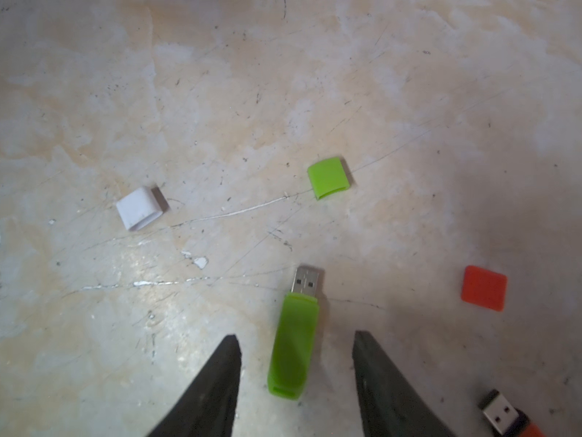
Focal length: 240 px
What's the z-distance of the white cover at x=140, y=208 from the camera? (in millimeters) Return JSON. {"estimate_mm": 132}
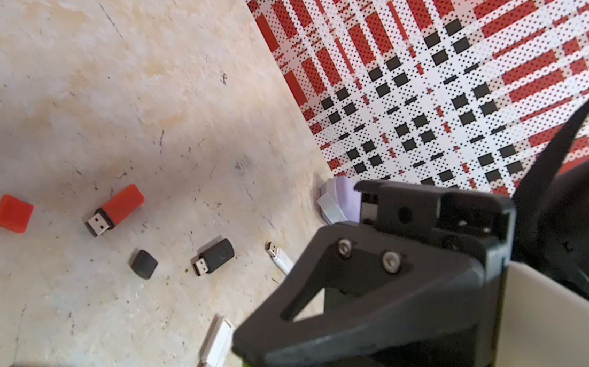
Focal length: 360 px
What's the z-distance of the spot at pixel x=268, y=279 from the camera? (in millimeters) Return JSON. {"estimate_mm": 396}
